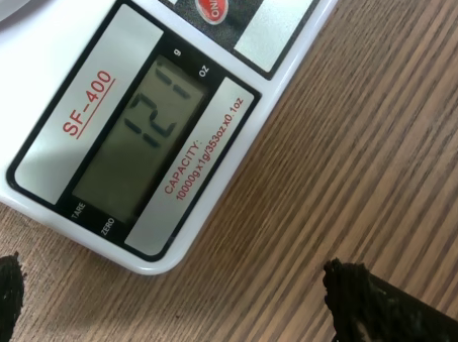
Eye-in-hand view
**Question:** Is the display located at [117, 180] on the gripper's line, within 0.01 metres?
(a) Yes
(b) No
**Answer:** b

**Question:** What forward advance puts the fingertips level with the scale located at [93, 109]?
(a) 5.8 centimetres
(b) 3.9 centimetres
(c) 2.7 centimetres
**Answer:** c

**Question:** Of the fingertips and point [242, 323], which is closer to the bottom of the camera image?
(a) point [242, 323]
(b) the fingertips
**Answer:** a

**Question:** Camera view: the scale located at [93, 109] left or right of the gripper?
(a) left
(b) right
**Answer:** a

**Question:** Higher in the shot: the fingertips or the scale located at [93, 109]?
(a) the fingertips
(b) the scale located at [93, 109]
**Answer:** b

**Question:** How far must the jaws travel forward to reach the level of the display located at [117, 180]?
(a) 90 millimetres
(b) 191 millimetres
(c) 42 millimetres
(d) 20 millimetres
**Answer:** d

